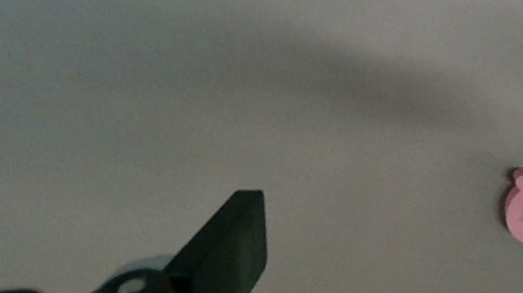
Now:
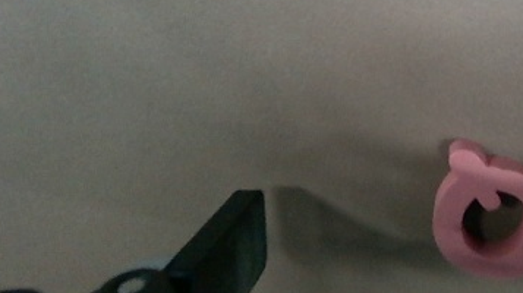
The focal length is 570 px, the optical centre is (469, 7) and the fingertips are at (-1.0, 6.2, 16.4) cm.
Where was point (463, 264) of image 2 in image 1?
out of view
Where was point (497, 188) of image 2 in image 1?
out of view
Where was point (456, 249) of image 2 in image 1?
[520, 231]
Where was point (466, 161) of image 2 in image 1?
out of view
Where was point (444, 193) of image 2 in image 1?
[511, 199]
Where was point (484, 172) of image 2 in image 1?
out of view
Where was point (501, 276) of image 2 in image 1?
out of view
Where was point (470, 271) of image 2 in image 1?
out of view
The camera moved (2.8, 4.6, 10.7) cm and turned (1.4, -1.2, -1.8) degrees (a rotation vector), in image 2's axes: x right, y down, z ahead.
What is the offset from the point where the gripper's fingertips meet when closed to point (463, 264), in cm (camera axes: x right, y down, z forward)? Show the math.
Match in image 1: out of view, so can't triangulate
Depth ≈ 15.0 cm
Right of the camera = (x - centre x) · depth / focal length = (463 - 469) · 15.0 / 570 = -0.2 cm
Down from the camera = (y - centre y) · depth / focal length = (264 - 7) · 15.0 / 570 = 6.8 cm
Offset = (right, down, depth) - fingertips = (-0.2, 6.8, 15.0) - (-1.0, 6.2, 16.4) = (0.8, 0.6, -1.4) cm
Between the fingers? yes
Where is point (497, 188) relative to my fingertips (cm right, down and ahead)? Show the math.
Match in image 1: out of view, so can't triangulate
Depth ≈ 14.6 cm
Right of the camera = (x - centre x) · depth / focal length = (497 - 469) · 14.6 / 570 = 0.7 cm
Down from the camera = (y - centre y) · depth / focal length = (188 - 7) · 14.6 / 570 = 4.6 cm
Offset = (right, down, depth) - fingertips = (0.7, 4.6, 14.6) - (-1.0, 6.2, 16.4) = (1.7, -1.6, -1.8) cm
Between the fingers? maybe
